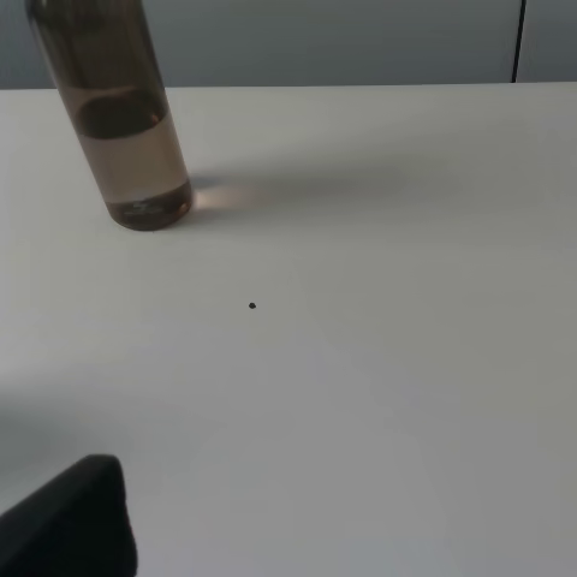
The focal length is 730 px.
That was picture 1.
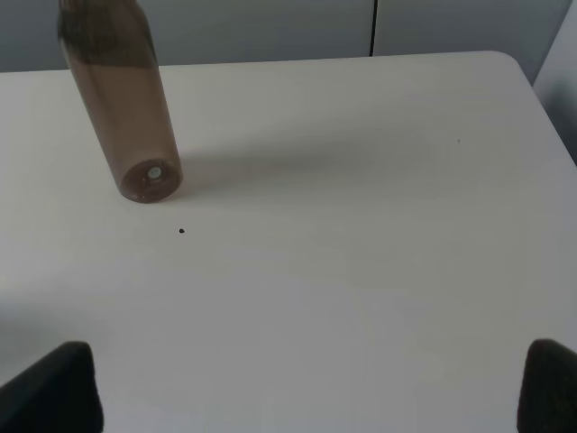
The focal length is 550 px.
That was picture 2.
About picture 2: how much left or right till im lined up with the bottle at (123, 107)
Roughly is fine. left: 12 centimetres
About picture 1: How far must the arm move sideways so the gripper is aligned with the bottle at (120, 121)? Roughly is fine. left: 16 centimetres
